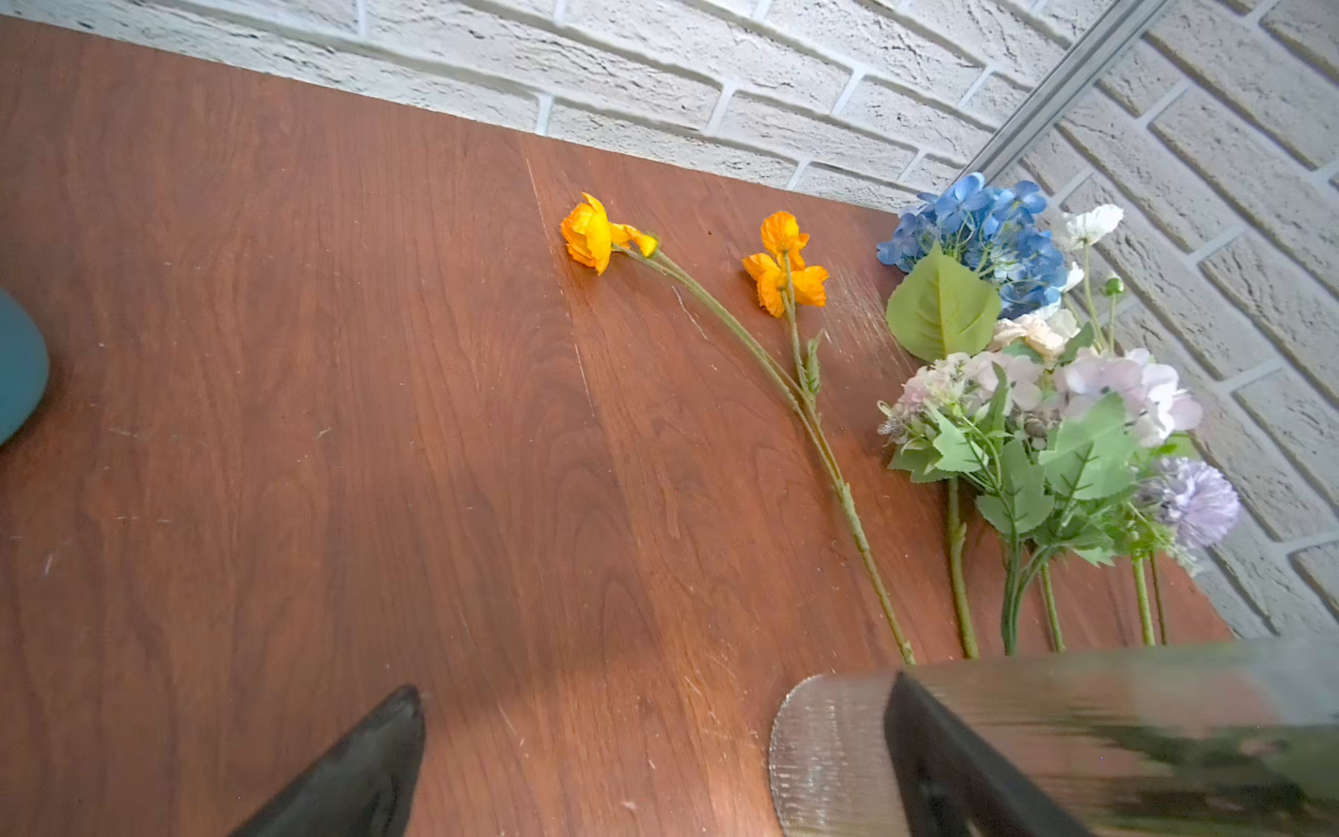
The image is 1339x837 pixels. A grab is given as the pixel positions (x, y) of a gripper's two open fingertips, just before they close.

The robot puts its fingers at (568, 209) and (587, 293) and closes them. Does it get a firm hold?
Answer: Yes

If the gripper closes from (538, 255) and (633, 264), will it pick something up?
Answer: Yes

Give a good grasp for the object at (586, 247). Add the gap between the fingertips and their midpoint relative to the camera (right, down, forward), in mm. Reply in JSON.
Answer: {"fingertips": [[565, 208], [599, 297]], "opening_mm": 86, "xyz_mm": [-57, -124, 343]}

